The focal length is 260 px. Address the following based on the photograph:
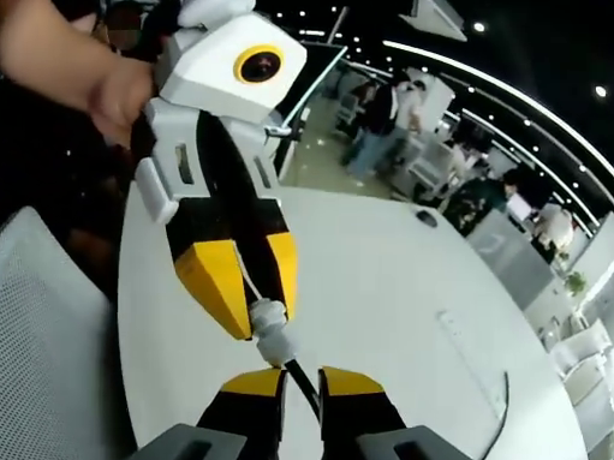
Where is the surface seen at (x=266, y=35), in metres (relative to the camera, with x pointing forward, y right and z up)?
(0.102, -0.019, 0.102)

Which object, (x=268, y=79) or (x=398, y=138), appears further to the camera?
(x=398, y=138)

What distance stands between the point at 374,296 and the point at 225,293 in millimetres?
409

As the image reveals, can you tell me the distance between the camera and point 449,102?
14.464 ft

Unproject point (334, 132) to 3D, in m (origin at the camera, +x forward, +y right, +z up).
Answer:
(4.581, 0.537, 1.854)

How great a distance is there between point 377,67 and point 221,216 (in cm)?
620.2

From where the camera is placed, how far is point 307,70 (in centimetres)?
52.6

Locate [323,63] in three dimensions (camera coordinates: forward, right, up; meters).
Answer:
(0.484, 0.043, 0.378)

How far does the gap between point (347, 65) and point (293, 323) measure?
5.88 meters

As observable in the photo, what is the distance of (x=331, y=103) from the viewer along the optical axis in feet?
15.96

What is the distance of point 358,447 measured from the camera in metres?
0.04

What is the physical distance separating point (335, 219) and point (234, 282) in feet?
1.77

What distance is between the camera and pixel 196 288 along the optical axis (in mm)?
103

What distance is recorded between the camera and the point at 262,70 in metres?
0.12

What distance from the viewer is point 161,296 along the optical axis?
0.959 feet

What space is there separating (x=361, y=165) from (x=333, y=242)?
3201 mm

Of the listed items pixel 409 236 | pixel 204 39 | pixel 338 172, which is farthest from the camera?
pixel 338 172

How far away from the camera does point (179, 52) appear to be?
0.09 meters

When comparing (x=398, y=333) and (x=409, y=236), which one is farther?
(x=409, y=236)

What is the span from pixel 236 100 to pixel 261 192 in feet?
0.19

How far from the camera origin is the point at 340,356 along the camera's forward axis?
33.2 cm

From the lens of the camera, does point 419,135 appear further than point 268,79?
Yes

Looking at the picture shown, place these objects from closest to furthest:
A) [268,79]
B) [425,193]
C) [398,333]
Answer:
[268,79]
[398,333]
[425,193]
